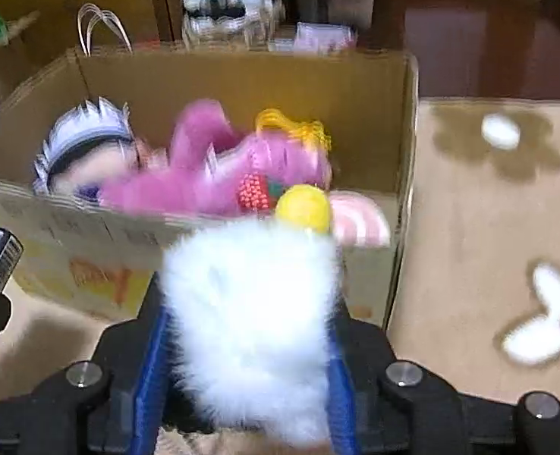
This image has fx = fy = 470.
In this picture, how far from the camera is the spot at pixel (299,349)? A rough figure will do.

9 cm

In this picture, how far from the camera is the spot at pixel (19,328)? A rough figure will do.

27 cm

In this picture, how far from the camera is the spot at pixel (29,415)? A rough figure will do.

6 cm

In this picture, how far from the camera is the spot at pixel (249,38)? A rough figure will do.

117 cm

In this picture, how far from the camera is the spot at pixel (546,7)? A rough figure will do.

172 cm

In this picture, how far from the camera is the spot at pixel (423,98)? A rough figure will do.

125 cm

